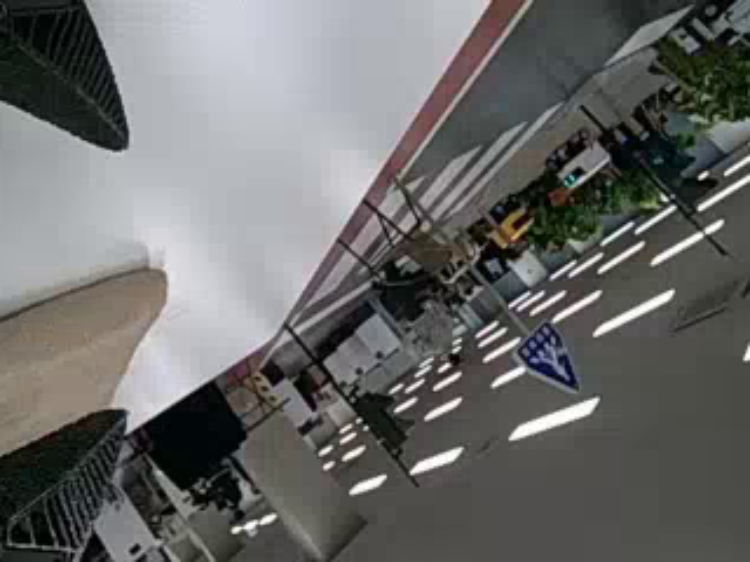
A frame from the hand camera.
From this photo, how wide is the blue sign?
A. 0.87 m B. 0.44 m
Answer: B
